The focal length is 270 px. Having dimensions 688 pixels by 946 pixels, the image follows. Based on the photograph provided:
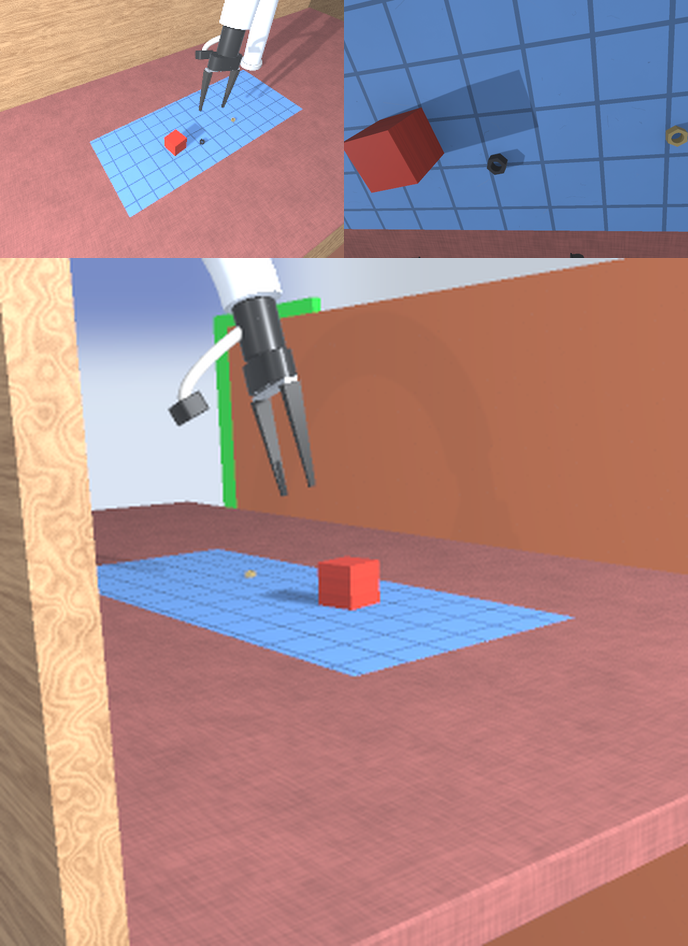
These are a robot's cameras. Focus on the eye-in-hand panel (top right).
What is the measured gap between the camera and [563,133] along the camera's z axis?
0.22 m

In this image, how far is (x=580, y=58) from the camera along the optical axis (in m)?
0.19

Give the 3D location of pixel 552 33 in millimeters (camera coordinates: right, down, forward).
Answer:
(26, -68, 191)

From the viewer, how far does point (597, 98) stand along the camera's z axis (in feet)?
0.67

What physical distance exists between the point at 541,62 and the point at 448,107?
0.09 metres

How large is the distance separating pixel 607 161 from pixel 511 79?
10.4cm

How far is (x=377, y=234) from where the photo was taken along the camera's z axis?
327 mm

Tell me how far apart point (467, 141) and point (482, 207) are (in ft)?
0.25

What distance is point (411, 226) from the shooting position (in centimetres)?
30.8

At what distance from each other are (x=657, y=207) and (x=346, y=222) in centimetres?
34.3

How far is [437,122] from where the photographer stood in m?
0.24

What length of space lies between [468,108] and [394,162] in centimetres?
7.1

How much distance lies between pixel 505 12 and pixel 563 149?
116 mm

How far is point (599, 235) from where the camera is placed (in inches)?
10.20

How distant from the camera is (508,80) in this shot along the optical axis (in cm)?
21.2

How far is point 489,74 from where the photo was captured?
0.699 ft

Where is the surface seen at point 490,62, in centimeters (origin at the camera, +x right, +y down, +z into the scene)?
(-2.0, -5.1, 20.9)

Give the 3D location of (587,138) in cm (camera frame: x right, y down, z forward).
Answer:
(5.8, 0.8, 21.9)
